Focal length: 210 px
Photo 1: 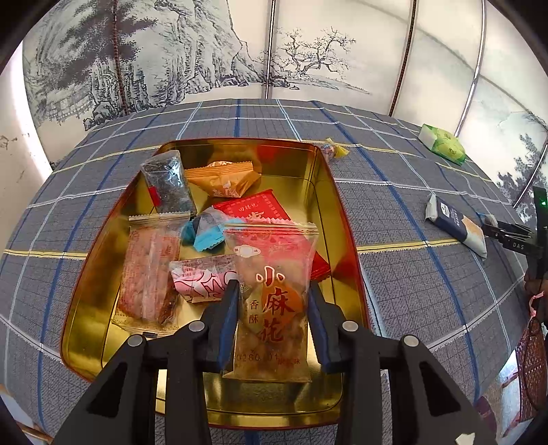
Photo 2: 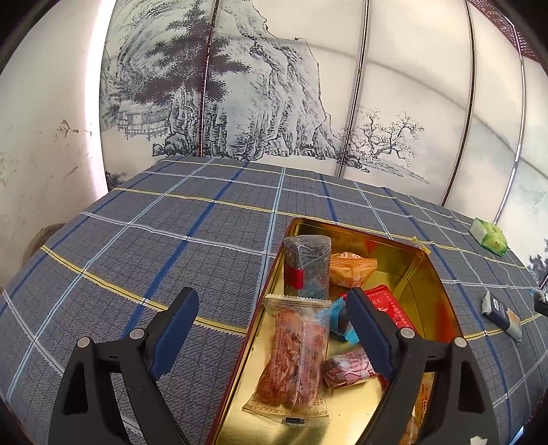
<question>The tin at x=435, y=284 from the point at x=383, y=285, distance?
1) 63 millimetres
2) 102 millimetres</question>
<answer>1) 63 millimetres</answer>
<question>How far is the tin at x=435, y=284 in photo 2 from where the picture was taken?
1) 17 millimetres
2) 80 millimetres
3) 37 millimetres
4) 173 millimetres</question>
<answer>4) 173 millimetres</answer>
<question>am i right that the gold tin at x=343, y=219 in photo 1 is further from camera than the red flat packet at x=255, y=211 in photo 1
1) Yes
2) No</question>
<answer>2) No</answer>
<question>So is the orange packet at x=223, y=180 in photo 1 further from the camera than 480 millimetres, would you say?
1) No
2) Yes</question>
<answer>1) No</answer>
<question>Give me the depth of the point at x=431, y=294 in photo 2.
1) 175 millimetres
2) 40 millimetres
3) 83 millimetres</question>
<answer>1) 175 millimetres</answer>
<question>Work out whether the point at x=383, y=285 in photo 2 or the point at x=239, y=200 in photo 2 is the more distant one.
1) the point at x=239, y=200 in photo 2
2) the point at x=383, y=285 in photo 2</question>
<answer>1) the point at x=239, y=200 in photo 2</answer>
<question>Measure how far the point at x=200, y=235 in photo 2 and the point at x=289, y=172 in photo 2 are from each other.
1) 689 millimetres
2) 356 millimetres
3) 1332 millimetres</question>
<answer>2) 356 millimetres</answer>
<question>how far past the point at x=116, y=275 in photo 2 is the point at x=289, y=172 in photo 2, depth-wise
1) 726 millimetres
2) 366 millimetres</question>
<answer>2) 366 millimetres</answer>
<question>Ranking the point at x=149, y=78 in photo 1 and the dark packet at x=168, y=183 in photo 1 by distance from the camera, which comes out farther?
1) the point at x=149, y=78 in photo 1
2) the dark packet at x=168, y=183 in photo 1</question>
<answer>1) the point at x=149, y=78 in photo 1</answer>
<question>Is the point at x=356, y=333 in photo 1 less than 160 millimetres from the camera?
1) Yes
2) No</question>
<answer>1) Yes</answer>
